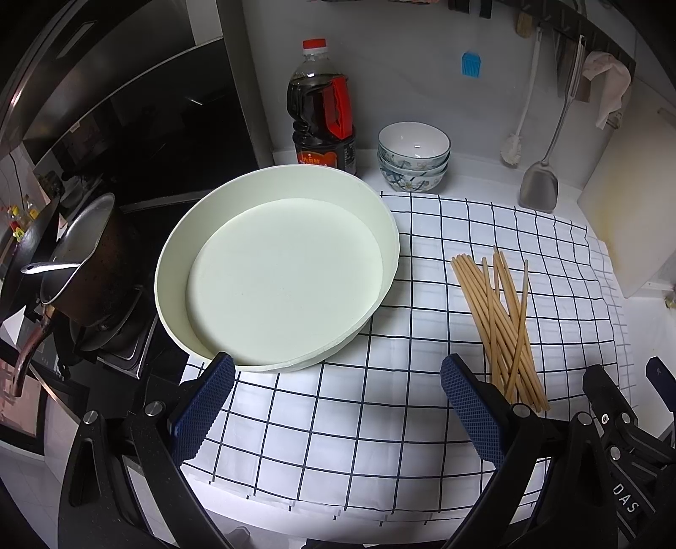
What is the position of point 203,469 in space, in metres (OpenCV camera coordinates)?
(-0.148, 0.207, 0.202)

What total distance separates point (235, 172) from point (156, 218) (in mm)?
212

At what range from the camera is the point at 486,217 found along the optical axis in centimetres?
36.1

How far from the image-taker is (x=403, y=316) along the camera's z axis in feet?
0.981

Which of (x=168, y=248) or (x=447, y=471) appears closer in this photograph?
(x=447, y=471)

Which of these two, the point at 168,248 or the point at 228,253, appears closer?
the point at 168,248

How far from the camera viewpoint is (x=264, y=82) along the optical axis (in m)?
0.341

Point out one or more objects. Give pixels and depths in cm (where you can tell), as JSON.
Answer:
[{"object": "pot", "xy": [80, 262]}, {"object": "round cream tub", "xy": [275, 270], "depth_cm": 31.8}]

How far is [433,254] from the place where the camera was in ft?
1.132

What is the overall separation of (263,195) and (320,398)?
30.0cm

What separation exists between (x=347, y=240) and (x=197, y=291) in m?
0.211

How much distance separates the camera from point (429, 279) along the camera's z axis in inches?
12.72

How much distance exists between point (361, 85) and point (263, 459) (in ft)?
1.776

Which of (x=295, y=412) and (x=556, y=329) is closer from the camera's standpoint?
(x=295, y=412)

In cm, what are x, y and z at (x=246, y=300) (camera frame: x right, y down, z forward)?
(-11.0, 2.1, 29.8)

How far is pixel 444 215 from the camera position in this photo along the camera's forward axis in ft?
1.207

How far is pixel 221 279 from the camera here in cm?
31.6

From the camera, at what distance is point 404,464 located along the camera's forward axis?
20.6 cm
